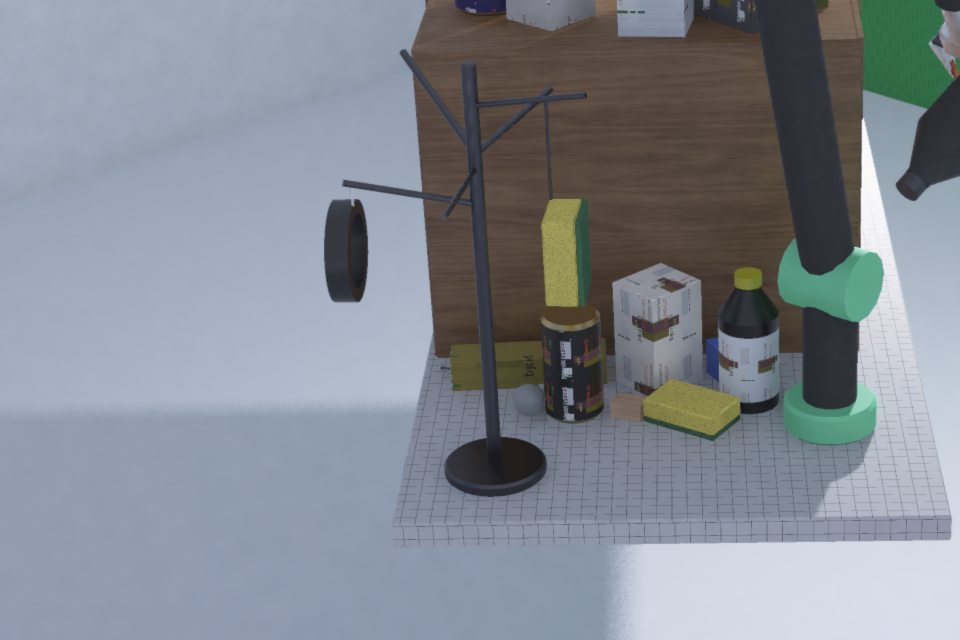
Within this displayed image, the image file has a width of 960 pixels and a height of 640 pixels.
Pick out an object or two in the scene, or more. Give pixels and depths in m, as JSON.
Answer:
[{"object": "block", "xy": [627, 407], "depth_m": 2.447}]

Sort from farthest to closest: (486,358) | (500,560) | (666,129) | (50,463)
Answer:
1. (50,463)
2. (500,560)
3. (666,129)
4. (486,358)

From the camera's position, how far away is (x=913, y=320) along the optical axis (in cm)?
472.0

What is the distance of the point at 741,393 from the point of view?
96.07 inches

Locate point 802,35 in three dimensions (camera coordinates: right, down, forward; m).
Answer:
(0.312, -0.275, 2.130)

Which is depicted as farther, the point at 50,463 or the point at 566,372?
the point at 50,463

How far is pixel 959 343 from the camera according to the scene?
461.1 cm

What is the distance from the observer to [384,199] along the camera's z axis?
18.053 feet

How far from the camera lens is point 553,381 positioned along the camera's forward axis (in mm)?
2438

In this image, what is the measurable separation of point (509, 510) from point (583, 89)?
489 mm

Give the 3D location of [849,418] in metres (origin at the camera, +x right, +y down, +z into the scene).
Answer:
(0.396, 0.105, 2.361)

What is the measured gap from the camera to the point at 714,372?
2.524m

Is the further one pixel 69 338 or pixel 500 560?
pixel 69 338

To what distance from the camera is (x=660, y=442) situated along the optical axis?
7.892 feet

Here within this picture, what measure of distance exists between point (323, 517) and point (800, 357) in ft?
5.707

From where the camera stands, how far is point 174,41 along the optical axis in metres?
5.814

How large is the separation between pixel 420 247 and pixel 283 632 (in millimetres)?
1605

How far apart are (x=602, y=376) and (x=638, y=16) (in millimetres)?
401
